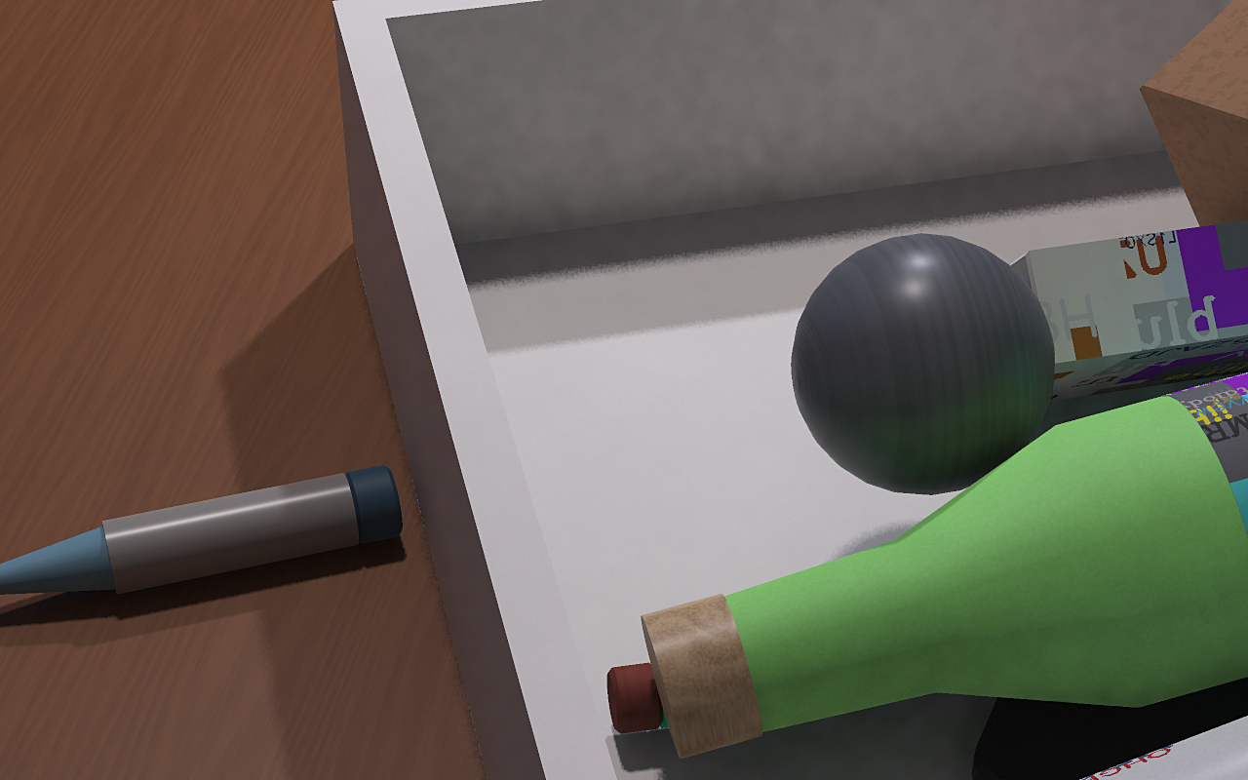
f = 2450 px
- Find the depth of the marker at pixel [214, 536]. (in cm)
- 55.7 centimeters
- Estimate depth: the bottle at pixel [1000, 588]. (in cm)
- 48.1 centimeters
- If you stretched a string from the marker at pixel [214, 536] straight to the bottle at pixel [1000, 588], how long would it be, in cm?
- 18.3 centimeters
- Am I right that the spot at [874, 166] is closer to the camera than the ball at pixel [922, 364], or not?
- no
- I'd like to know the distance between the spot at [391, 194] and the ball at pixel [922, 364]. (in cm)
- 13.1 centimeters
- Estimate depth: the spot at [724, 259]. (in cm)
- 66.0 centimeters
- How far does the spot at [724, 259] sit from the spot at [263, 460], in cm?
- 14.0 centimeters
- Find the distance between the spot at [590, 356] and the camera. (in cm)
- 62.7 centimeters
